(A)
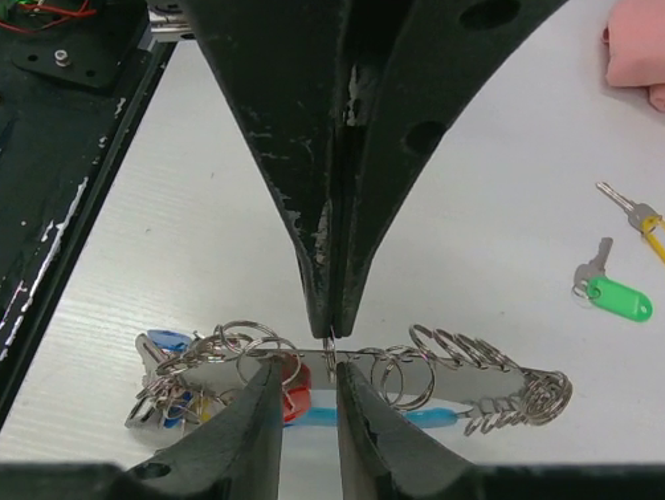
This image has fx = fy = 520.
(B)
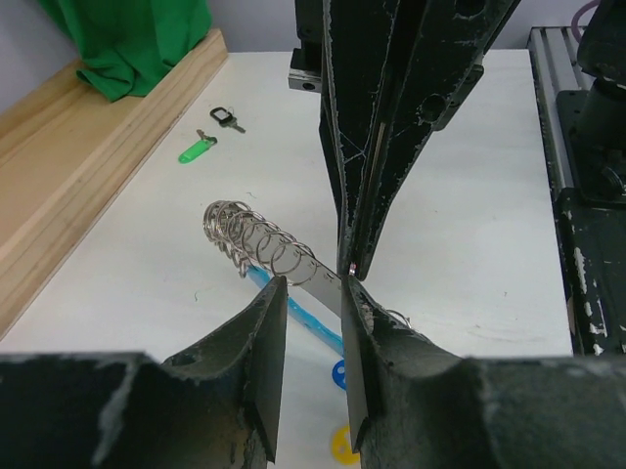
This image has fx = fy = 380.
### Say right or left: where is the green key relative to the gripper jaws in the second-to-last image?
Right

